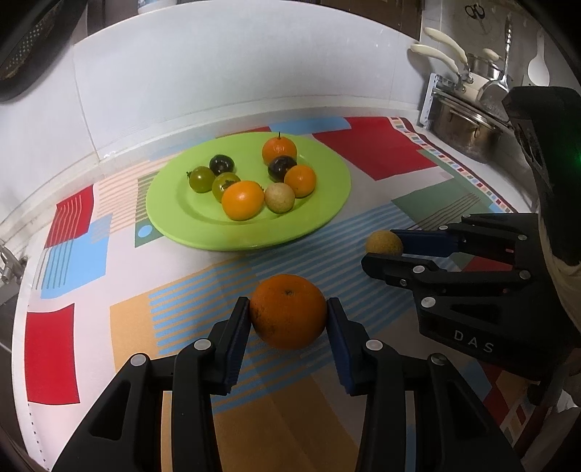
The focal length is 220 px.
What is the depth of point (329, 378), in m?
0.115
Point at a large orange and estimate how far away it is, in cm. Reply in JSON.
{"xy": [288, 311], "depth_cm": 9.9}
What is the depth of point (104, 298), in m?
0.141
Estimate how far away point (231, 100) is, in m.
0.283
